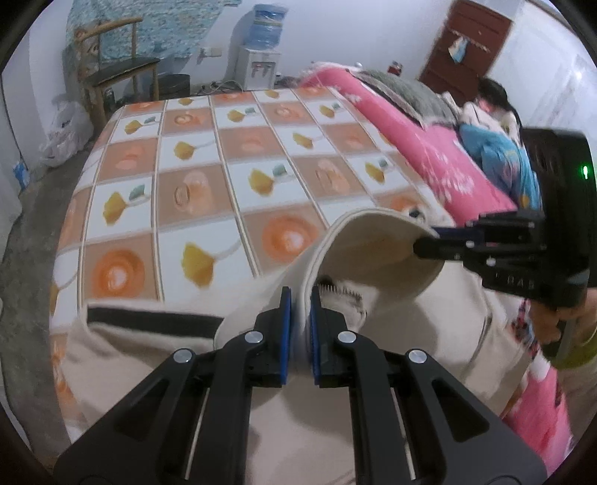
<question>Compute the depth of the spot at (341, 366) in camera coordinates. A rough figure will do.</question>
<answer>Depth: 7 cm.</answer>
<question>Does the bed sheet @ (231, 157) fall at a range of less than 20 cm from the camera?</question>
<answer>No.</answer>
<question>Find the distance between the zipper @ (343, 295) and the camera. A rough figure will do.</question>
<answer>Its depth is about 15 cm.</answer>
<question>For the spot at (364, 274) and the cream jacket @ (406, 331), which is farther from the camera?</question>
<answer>The cream jacket @ (406, 331) sits farther back.</answer>
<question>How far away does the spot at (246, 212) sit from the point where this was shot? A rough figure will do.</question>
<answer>I'd say 26 cm.</answer>
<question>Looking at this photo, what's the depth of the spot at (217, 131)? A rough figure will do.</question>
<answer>Estimated at 34 cm.</answer>
